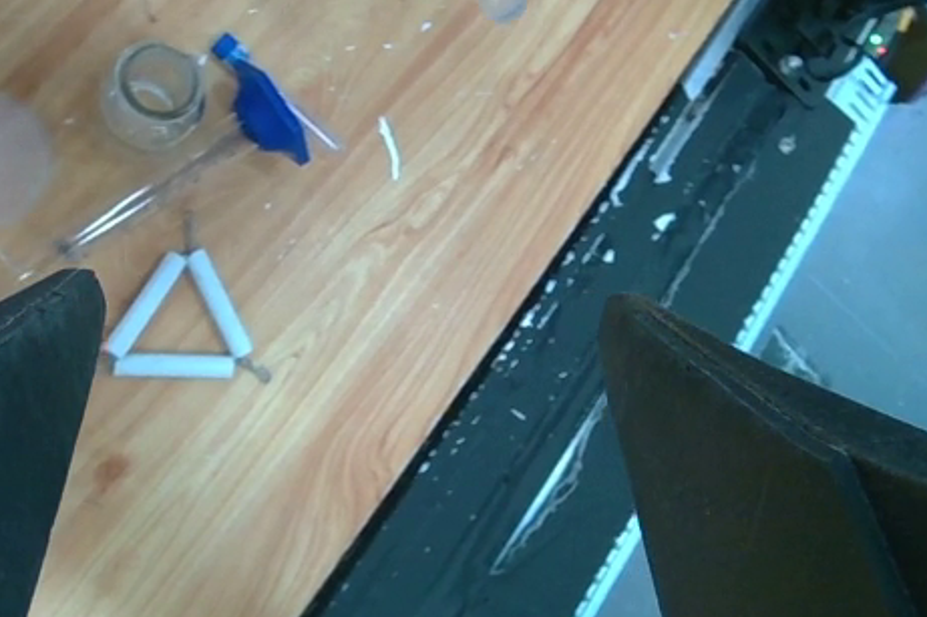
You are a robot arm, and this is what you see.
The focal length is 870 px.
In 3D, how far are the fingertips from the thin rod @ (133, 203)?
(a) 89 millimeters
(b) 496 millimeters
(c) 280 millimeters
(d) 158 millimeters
(c)
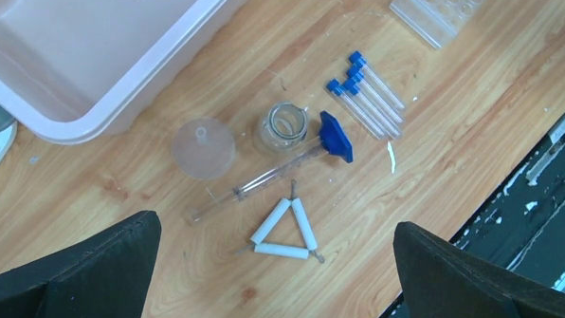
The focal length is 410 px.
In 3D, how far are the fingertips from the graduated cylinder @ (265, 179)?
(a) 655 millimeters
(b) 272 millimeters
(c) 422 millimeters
(b)
